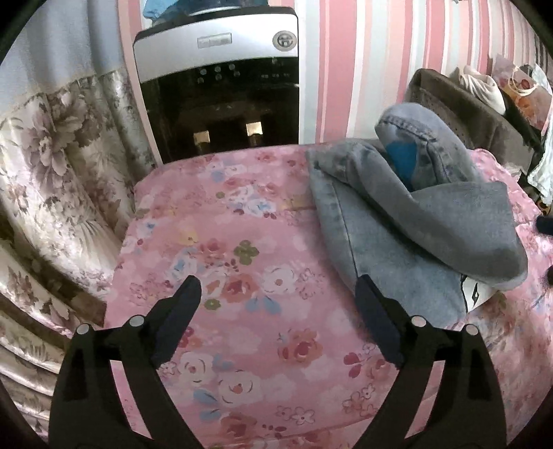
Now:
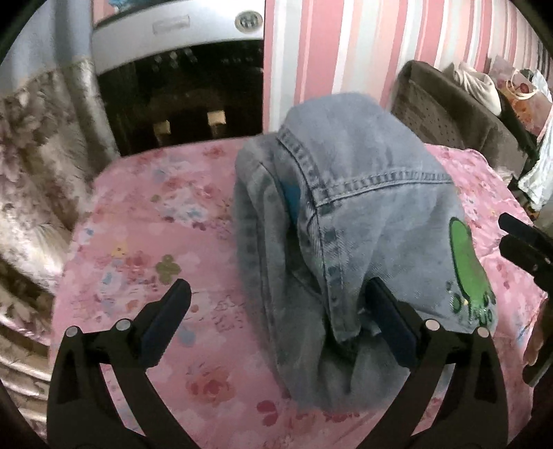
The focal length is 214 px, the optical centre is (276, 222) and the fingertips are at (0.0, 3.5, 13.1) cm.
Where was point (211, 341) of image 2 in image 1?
[297, 307]
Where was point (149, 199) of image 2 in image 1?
[214, 195]
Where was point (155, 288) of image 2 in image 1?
[236, 269]
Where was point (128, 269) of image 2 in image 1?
[203, 254]
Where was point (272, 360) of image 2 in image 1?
[352, 317]
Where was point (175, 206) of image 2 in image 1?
[241, 200]
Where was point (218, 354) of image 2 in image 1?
[305, 318]
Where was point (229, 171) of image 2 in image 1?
[284, 172]
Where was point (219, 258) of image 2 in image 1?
[294, 240]
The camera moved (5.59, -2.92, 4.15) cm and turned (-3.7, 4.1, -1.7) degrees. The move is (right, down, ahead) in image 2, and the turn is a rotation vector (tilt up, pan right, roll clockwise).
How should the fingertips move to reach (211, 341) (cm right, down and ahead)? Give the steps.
Same point in image 1: (297, 307)
Lens distortion: too large to triangulate
Depth by eye ≈ 14.6 cm
Right of the camera ≈ -5.1 cm
Down from the camera ≈ 9.5 cm
From the fingertips = (right, down, depth) − fingertips = (-5.1, 9.5, 14.6) − (0.0, 3.5, 13.1) = (-5.1, 6.0, 1.5) cm
Would the fingertips close on that exact spot? no
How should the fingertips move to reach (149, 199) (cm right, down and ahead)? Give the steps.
Same point in image 1: (214, 195)
Lens distortion: too large to triangulate
Depth by eye ≈ 24.2 cm
Right of the camera ≈ -16.4 cm
Down from the camera ≈ -3.0 cm
From the fingertips = (right, down, depth) − fingertips = (-16.4, -3.0, 24.2) − (0.0, 3.5, 13.1) = (-16.4, -6.5, 11.1) cm
Would the fingertips close on that exact spot? no
